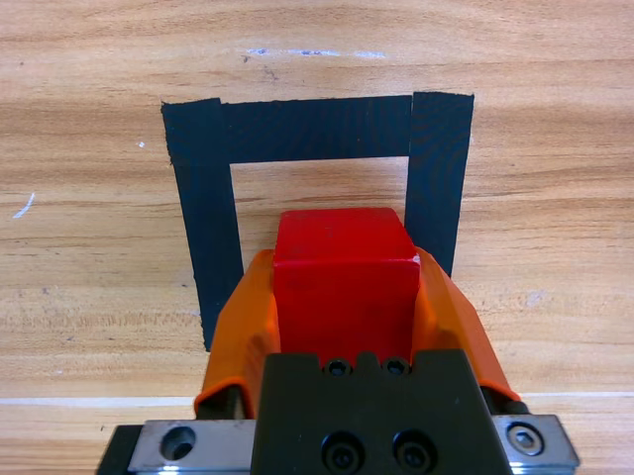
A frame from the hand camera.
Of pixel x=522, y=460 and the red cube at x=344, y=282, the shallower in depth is pixel x=522, y=460.
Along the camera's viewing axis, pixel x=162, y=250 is 15.0 cm out.
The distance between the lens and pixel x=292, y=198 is 14.1 cm.
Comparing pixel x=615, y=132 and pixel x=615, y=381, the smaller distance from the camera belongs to pixel x=615, y=132.
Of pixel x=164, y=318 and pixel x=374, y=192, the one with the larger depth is pixel x=164, y=318.
